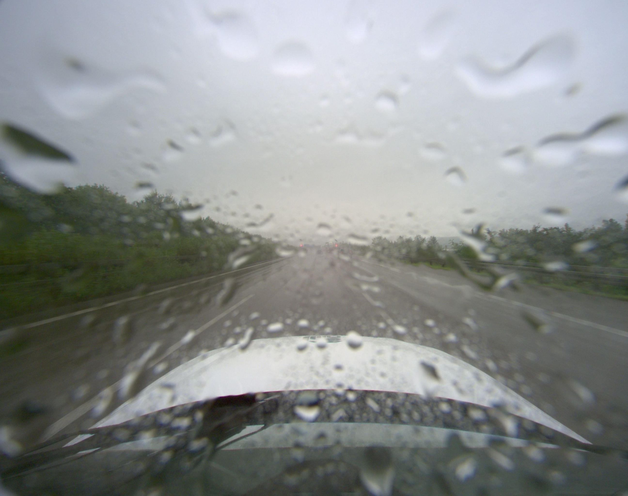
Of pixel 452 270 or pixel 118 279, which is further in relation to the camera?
pixel 452 270

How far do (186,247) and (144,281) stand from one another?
4310 millimetres

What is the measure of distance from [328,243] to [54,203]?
59.7m

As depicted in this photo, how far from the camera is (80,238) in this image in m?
7.14

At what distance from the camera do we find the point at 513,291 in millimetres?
8156

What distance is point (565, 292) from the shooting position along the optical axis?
7860 mm

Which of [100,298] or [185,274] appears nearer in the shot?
[100,298]

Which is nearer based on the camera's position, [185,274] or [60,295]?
[60,295]

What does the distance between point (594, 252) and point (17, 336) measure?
27.1 metres

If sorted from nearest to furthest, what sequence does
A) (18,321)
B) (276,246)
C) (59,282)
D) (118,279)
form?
(18,321) < (59,282) < (118,279) < (276,246)

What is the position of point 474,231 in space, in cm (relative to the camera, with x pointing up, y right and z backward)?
(178, 1840, -2771)

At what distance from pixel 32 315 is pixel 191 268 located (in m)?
6.89

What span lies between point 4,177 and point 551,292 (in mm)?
46529

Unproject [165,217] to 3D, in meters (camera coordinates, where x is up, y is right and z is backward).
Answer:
(5.32, -28.06, -43.21)

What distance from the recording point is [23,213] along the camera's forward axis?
2275 cm

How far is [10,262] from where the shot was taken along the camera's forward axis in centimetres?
569

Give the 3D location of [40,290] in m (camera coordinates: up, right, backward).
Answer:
(-1.11, -7.11, -6.02)

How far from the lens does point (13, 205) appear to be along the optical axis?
2162 centimetres

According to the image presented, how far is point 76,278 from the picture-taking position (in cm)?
681

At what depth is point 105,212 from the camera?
106ft

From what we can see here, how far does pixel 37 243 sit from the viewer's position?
20.4 ft

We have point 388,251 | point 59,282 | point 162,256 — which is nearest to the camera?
point 59,282

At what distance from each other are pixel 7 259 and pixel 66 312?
173 cm
